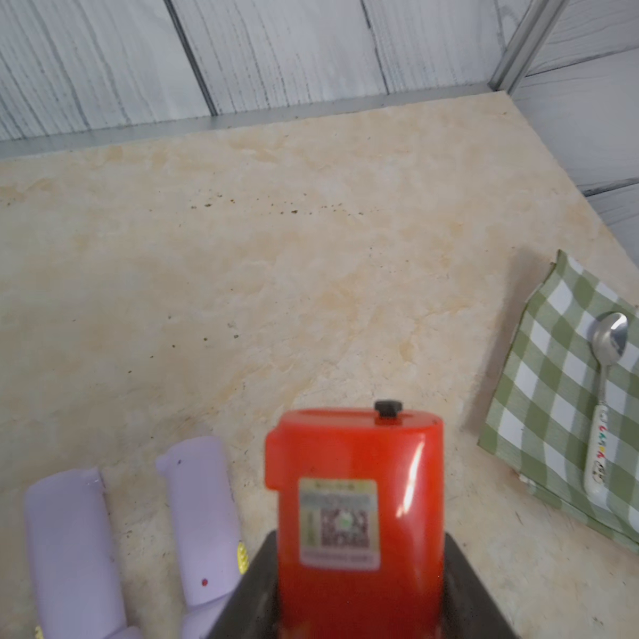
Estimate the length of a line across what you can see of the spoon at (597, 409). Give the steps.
Actual span ~ 16.7 cm
Opposite edges: (585, 491), (613, 313)
Span in the image = sqrt((613 - 585)**2 + (491 - 313)**2) = 180 px
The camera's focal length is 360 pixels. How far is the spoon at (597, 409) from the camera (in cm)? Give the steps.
Depth = focal length * actual span / span in the image = 360 * 16.7 / 180 = 33.4 cm
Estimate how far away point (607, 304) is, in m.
0.360
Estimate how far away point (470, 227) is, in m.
0.396
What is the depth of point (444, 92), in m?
0.474
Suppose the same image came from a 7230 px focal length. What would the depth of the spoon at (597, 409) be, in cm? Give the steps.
Depth = focal length * actual span / span in the image = 7230 * 16.7 / 180 = 670.8 cm
